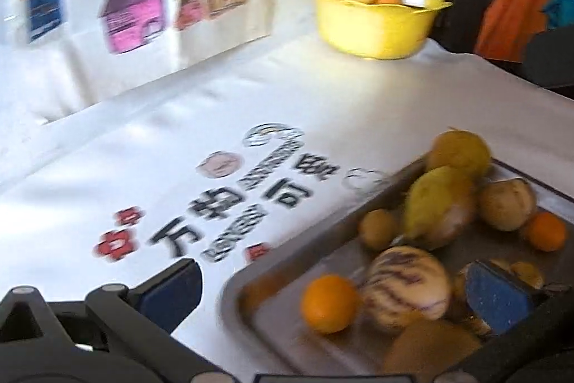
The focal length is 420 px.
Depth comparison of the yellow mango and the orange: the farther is the yellow mango.
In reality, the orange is 4 centimetres wide.
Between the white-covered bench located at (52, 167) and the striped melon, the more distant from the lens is the white-covered bench.
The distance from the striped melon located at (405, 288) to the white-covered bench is 32 centimetres.
